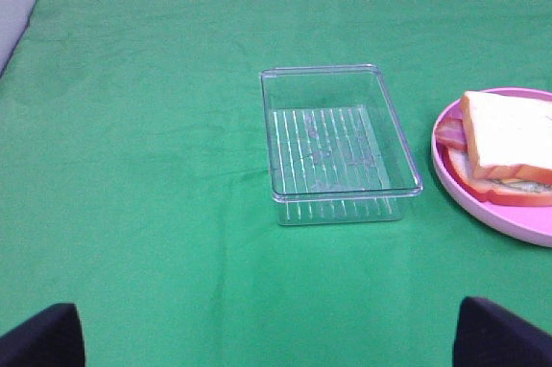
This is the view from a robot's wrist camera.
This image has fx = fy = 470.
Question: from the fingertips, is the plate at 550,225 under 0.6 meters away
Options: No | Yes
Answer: Yes

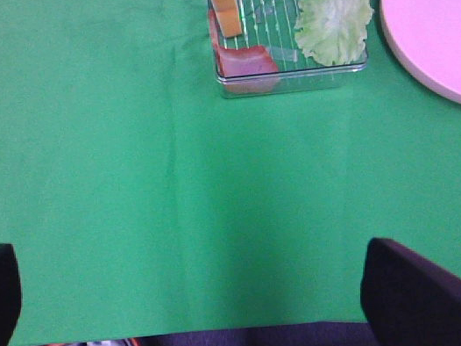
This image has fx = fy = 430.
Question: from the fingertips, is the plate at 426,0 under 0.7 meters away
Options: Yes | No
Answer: Yes

